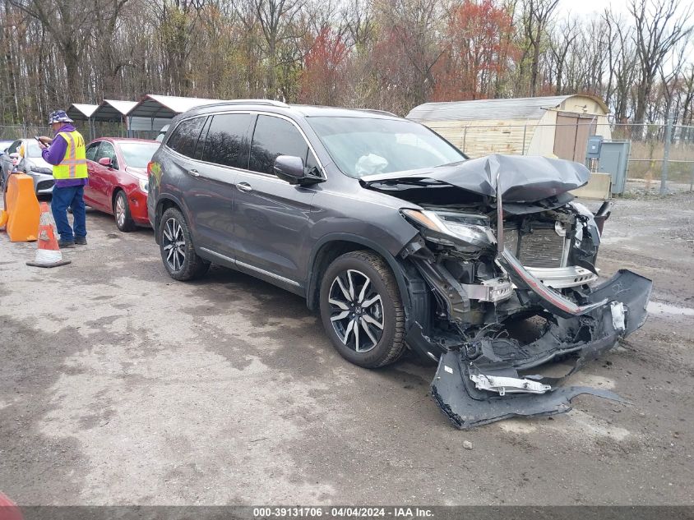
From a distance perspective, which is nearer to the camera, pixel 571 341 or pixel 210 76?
pixel 571 341

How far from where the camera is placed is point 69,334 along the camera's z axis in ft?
16.1

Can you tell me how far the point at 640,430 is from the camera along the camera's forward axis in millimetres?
3428

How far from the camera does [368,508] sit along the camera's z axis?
271cm

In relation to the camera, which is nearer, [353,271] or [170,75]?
[353,271]

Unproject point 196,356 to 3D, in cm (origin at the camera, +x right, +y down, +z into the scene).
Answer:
(-121, 77, 449)

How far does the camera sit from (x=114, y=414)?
11.7 ft

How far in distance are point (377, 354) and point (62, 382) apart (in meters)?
2.27

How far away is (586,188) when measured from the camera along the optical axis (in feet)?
49.9

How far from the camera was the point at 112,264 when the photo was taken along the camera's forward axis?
24.8 feet

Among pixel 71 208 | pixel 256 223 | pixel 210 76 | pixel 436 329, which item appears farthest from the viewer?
pixel 210 76

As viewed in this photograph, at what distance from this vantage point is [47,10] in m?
28.8

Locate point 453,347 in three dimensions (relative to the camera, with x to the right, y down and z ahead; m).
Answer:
(0.69, 0.57, 3.64)

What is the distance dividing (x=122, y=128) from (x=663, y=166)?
22.2 meters

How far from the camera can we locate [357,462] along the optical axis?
3.07 m

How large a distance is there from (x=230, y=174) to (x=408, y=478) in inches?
138

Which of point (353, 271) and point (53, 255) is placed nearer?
point (353, 271)

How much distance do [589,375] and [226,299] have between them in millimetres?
3641

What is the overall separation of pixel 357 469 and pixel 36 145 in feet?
45.3

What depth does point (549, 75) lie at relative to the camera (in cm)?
4646

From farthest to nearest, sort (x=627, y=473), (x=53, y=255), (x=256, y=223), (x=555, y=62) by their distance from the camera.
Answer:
(x=555, y=62)
(x=53, y=255)
(x=256, y=223)
(x=627, y=473)

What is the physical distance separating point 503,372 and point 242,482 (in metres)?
1.73

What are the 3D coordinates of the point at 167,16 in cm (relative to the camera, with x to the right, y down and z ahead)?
(-1116, -1511, 3470)
